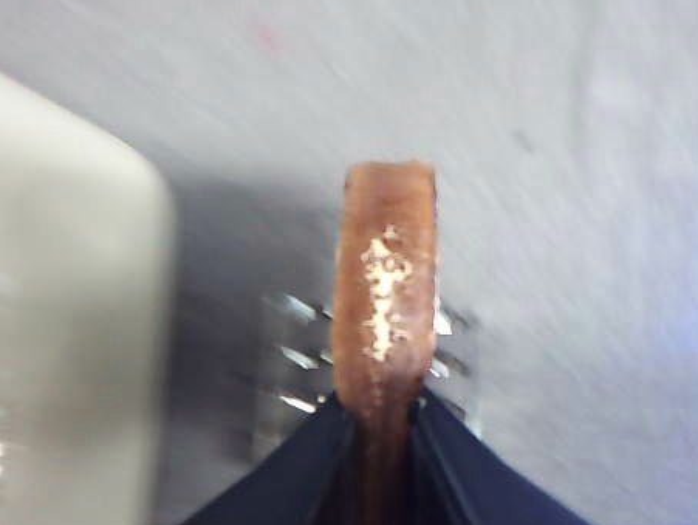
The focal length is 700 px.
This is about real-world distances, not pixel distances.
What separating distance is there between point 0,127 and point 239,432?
168 mm

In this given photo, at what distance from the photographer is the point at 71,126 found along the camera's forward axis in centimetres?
26.5

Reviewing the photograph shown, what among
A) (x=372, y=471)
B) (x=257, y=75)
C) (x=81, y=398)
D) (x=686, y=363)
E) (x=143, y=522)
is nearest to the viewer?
(x=372, y=471)

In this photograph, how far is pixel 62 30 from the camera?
0.368 metres

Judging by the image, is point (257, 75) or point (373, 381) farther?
point (257, 75)

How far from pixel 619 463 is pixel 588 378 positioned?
0.036m

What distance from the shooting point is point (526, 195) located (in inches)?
11.92

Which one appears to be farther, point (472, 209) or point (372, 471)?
point (472, 209)

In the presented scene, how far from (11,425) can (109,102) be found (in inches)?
7.37

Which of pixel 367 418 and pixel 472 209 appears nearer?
pixel 367 418

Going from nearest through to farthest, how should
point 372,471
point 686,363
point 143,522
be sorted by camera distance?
point 372,471 → point 686,363 → point 143,522

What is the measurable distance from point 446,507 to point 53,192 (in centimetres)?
19.5

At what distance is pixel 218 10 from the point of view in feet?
1.141

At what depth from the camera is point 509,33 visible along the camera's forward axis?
1.022 ft

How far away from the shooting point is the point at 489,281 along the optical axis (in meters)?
0.303

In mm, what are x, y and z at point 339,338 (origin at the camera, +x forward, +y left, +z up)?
(115, 1, -12)

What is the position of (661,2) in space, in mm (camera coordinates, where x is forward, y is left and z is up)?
(296, -134, 111)

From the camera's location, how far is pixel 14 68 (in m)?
0.372

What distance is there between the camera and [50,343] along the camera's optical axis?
239mm

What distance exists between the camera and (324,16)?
1.096 ft

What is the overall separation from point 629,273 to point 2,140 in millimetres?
236

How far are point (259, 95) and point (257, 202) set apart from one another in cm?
5.2

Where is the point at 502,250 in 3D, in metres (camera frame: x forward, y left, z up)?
(0.303, -0.067, 0.005)
